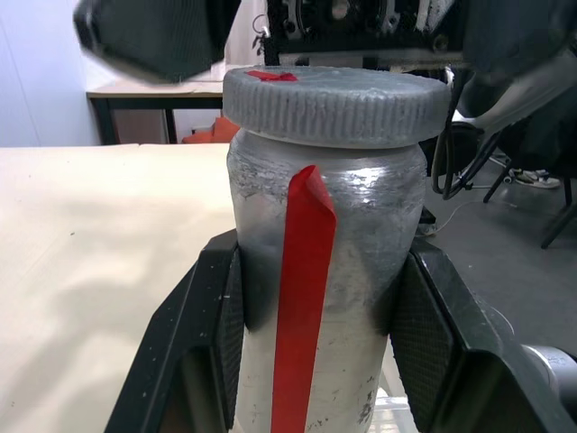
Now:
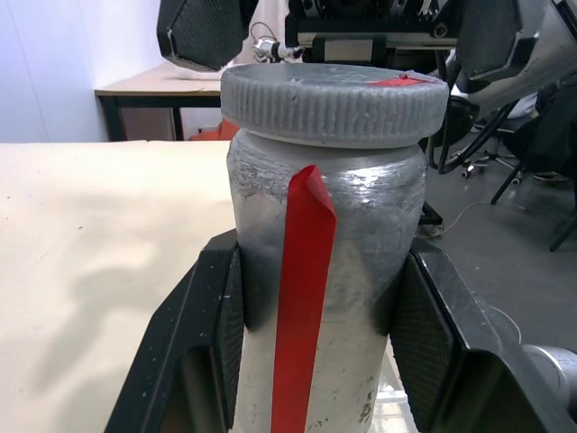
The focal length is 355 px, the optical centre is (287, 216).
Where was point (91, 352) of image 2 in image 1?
[84, 362]
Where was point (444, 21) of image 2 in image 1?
moved
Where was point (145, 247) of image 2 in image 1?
[138, 253]
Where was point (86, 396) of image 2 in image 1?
[79, 408]
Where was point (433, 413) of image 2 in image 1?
on the gripper
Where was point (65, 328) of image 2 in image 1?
[57, 338]
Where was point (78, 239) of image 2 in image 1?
[70, 246]
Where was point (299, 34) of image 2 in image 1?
moved
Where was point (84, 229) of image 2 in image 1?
[76, 236]
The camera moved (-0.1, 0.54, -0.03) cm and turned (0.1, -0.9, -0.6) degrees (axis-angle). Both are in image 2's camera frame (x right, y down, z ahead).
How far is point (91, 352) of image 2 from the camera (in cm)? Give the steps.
Match in image 1: (84, 362)
Lens distortion: small
With the camera's turn undone = (84, 362) rotated by (-0.1, 0.9, 0.6) degrees = (90, 359)
Shift in y = 359 - 352 = 7 px, too small to triangulate
Depth by eye ≈ 26.9 cm
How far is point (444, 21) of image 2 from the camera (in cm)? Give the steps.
Match in image 1: it moved, so can't triangulate
Depth by eye ≈ 12.0 cm
